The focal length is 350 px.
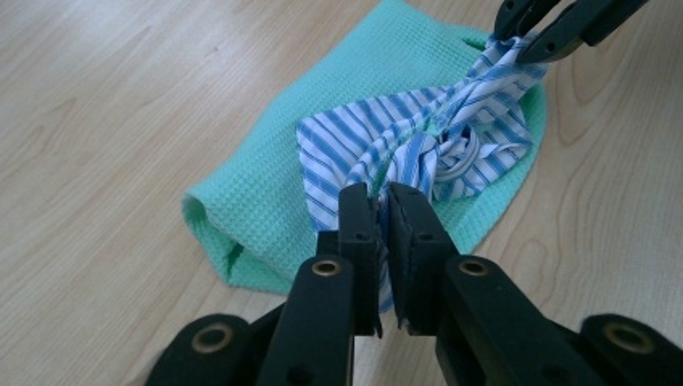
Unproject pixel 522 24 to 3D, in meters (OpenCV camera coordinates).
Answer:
(0.069, -0.065, 0.133)

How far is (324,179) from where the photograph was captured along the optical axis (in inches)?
5.73

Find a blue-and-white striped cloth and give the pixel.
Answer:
(403, 145)

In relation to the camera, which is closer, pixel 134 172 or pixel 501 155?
pixel 501 155

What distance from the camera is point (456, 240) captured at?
0.151m

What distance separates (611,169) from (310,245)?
0.142 metres

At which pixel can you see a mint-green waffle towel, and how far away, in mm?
[310,89], 174 mm

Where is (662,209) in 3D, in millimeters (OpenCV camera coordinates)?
(138, 7, 149)

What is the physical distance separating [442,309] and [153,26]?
27.2cm

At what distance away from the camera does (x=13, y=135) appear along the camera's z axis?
0.214 m

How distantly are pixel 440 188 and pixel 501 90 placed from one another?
48 millimetres

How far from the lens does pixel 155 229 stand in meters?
0.174

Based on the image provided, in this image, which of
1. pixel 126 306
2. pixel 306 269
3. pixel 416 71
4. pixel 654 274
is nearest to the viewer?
pixel 306 269

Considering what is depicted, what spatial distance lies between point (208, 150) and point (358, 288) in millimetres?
144

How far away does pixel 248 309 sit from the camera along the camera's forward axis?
151 millimetres

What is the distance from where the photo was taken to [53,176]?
0.197 meters

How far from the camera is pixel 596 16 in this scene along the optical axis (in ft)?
0.381

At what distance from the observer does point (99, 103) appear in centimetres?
21.8

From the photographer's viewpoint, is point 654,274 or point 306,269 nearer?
point 306,269
